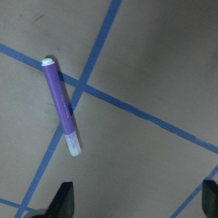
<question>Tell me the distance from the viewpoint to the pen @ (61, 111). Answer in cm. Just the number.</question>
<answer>27.0</answer>
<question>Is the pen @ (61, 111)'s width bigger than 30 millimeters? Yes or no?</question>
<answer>No</answer>
